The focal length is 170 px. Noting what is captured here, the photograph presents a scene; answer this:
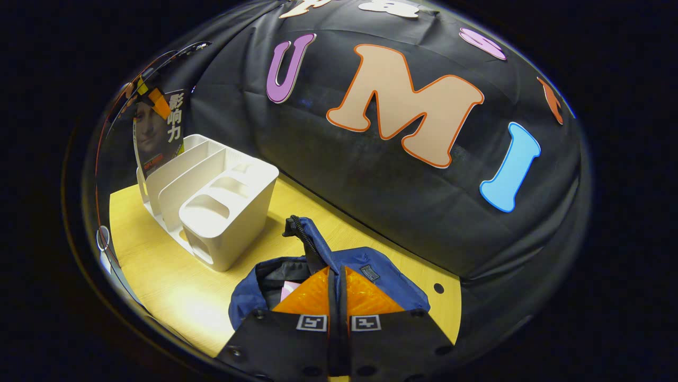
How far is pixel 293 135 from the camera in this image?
1.780 ft

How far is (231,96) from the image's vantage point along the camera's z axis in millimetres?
494

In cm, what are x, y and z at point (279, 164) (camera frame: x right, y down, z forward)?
(-24.8, -14.2, 65.6)

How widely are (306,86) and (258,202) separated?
40.4 cm

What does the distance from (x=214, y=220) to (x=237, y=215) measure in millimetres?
47

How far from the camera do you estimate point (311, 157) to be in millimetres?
572

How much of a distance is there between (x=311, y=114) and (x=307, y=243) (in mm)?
459

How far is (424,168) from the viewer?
0.415 metres

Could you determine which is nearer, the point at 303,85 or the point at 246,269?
the point at 246,269

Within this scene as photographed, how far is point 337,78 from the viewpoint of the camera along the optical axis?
365 millimetres

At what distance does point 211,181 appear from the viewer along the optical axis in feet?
0.892

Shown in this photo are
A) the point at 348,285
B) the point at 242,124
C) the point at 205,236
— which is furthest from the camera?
the point at 242,124

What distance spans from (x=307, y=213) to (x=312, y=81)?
492mm

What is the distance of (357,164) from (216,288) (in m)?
0.518

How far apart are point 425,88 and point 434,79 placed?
1.59 inches

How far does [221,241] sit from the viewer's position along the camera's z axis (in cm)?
21.5

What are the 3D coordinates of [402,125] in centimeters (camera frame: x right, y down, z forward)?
(15.8, -19.8, 37.7)

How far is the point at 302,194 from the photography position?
0.668 meters

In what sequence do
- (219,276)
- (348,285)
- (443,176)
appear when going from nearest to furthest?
(348,285) < (219,276) < (443,176)

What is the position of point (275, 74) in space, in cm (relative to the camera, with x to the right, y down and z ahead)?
(-21.2, -45.0, 39.6)

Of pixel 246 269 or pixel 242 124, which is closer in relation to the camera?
pixel 246 269

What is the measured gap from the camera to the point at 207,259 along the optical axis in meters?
0.233
